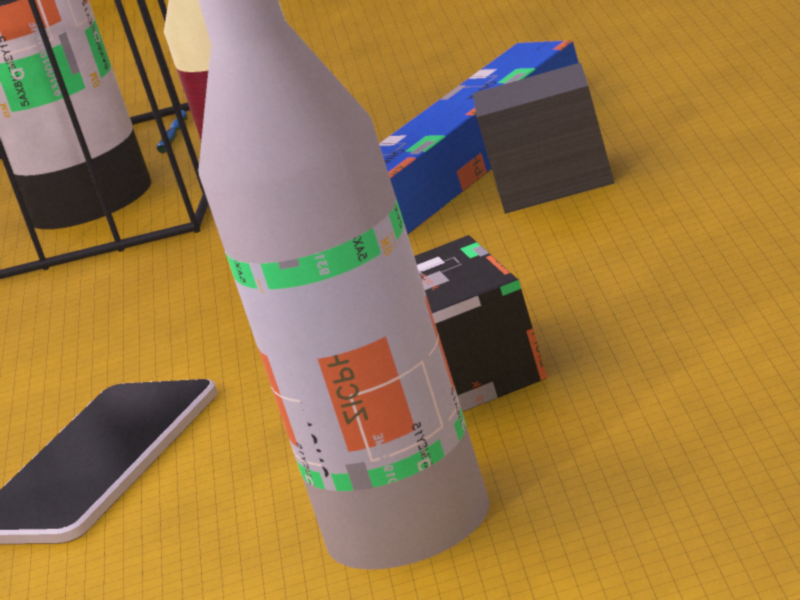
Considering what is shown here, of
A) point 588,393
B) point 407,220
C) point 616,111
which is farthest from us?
point 616,111

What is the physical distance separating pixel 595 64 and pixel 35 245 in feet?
1.263

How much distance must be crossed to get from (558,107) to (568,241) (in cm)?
8.7

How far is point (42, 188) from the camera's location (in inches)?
62.14

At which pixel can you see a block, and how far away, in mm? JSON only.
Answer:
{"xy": [542, 138], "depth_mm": 1366}

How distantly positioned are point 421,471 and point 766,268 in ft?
0.890

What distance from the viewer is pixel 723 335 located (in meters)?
1.156

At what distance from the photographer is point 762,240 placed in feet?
4.085

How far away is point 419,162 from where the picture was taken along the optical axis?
140.2 cm

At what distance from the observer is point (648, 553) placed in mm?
990

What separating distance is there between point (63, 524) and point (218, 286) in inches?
11.21

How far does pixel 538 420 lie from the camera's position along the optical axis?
3.706 feet

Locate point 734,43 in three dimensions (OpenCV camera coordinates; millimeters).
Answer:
(215, -165, 1540)

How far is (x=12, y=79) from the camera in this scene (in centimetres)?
154.6

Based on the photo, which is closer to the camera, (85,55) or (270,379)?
(270,379)

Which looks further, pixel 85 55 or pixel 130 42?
pixel 85 55

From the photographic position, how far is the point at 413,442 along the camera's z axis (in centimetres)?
102.1

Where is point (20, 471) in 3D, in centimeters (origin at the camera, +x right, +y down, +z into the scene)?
(-19.4, 8.8, 122.6)
